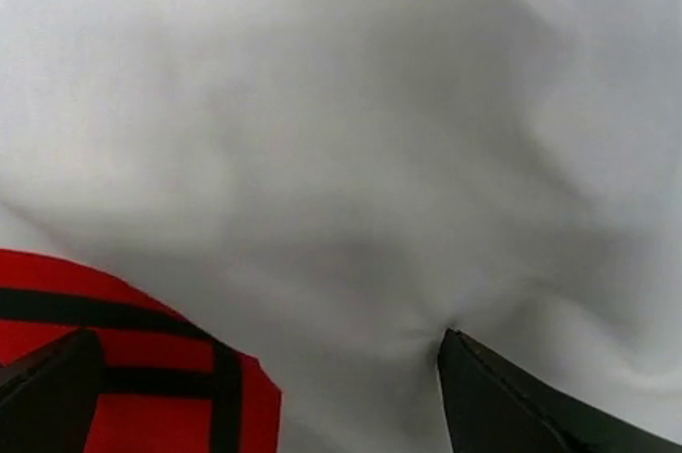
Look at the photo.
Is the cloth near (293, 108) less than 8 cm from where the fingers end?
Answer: yes
